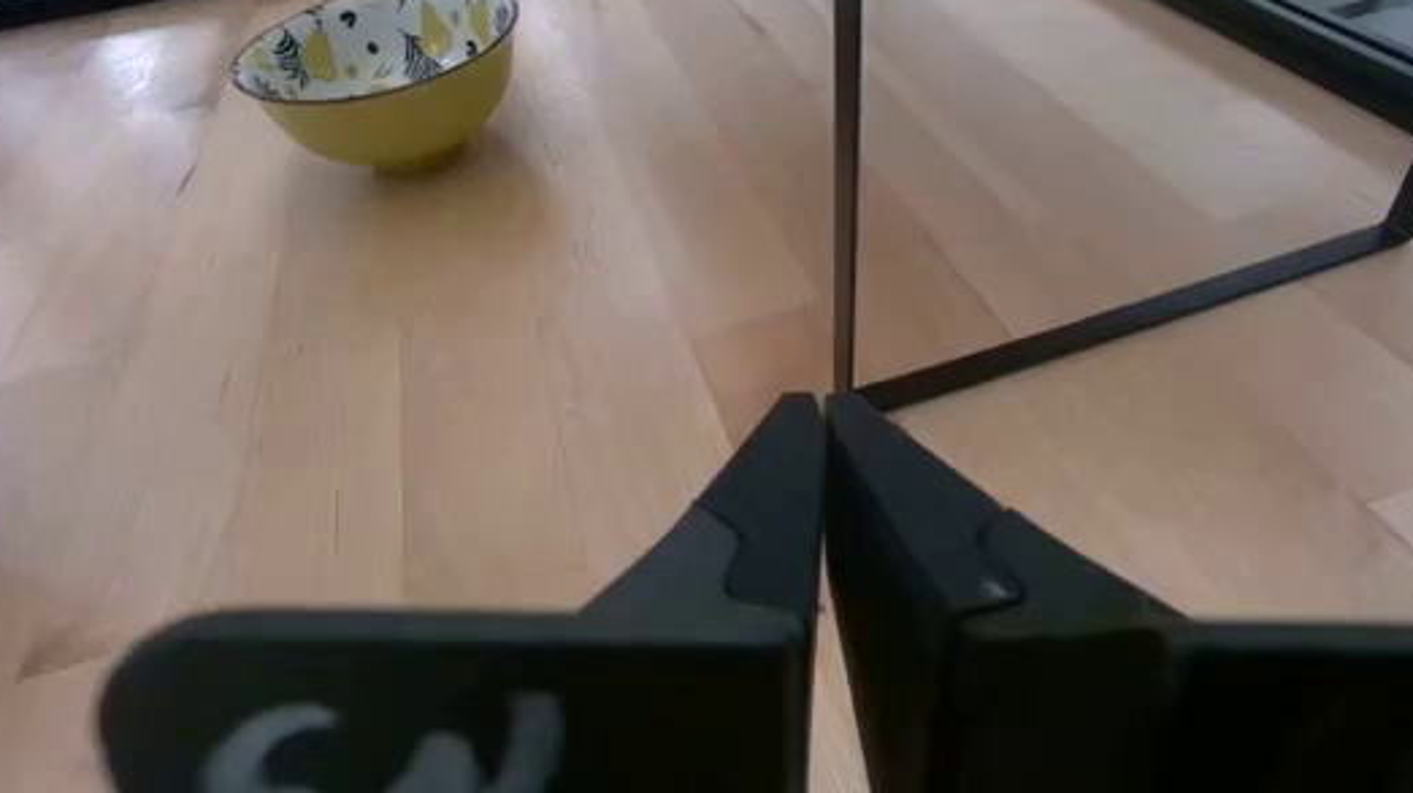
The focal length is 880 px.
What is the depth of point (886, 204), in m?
0.330
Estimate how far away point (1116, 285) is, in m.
0.283
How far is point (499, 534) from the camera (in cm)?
23.3
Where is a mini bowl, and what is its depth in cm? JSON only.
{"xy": [369, 60], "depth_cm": 41.7}
